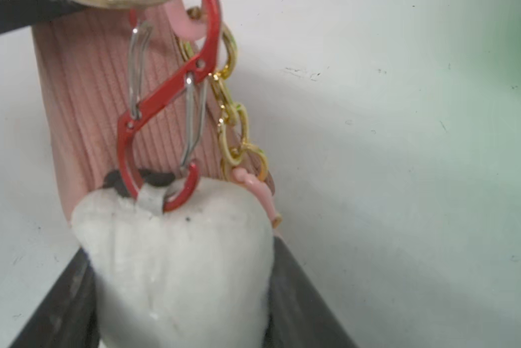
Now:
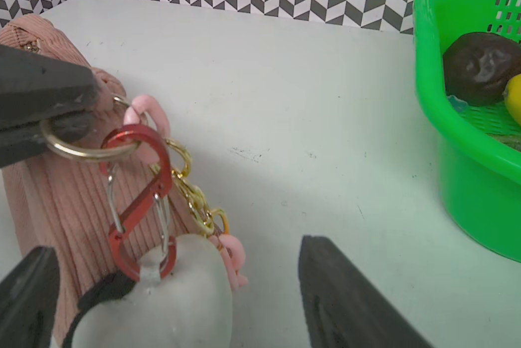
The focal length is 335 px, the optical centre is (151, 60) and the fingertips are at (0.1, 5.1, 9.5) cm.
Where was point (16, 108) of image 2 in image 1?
out of view
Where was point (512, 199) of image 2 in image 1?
out of view
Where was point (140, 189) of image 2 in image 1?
[169, 73]
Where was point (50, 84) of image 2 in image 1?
out of view
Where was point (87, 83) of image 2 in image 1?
out of view
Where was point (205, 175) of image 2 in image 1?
[249, 95]
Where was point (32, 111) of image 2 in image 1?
out of view
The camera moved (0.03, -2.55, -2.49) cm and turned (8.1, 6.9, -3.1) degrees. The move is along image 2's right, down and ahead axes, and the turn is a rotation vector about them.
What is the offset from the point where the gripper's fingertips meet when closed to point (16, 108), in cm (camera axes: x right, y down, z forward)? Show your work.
In image 1: out of view, so can't triangulate
Depth by eye ≈ 9.0 cm
Right of the camera = (x - centre x) × depth / focal length = (16 - 151) × 9.0 / 335 = -3.6 cm
Down from the camera = (y - centre y) × depth / focal length = (108 - 60) × 9.0 / 335 = 1.3 cm
From the fingertips = (right, down, depth) - fingertips = (-3.6, 1.3, 9.0) - (0.1, 5.1, 9.5) = (-3.7, -3.8, -0.5) cm
Would the fingertips close on that exact spot? no
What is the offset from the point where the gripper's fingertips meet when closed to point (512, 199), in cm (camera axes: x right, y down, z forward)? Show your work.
In image 1: out of view, so can't triangulate
Depth by eye ≈ 17.5 cm
Right of the camera ≈ 18.9 cm
Down from the camera ≈ 6.8 cm
From the fingertips = (right, down, depth) - fingertips = (18.9, 6.8, 17.5) - (0.1, 5.1, 9.5) = (18.8, 1.7, 8.0) cm
Would the fingertips close on that exact spot? no
